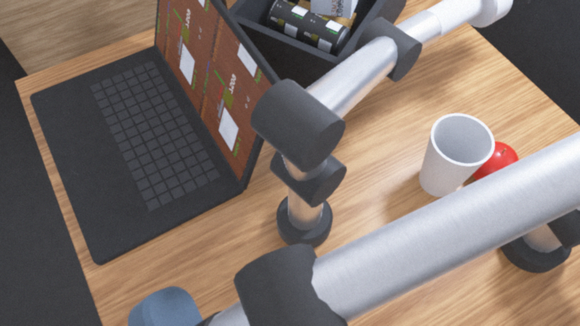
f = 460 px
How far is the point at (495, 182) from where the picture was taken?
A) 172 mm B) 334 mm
B
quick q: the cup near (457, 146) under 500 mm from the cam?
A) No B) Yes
A
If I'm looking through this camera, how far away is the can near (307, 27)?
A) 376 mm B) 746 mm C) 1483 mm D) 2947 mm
B
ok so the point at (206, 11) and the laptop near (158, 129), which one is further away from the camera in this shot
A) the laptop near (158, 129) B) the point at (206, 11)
A
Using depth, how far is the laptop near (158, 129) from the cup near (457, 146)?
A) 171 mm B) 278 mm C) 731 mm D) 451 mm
D
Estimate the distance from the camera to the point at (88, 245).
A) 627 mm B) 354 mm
A
